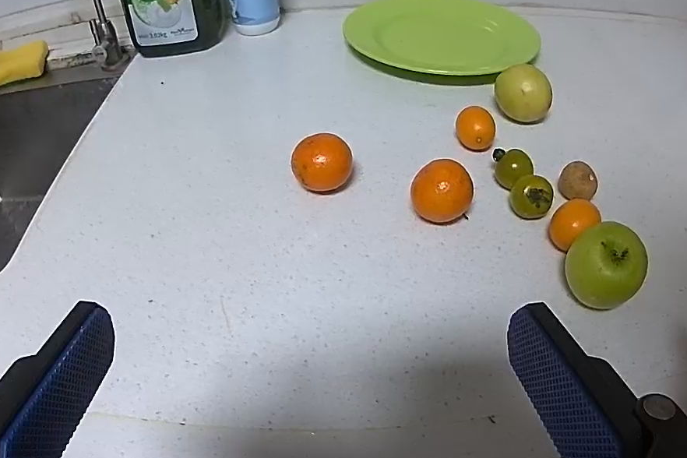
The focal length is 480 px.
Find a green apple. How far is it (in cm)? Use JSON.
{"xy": [604, 268], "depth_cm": 21.5}
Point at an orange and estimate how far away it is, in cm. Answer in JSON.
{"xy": [443, 184], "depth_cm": 28.6}
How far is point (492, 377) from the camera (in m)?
0.217
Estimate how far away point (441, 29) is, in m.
0.536
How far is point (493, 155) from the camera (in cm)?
32.5
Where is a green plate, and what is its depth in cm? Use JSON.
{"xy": [448, 36], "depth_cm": 52.0}
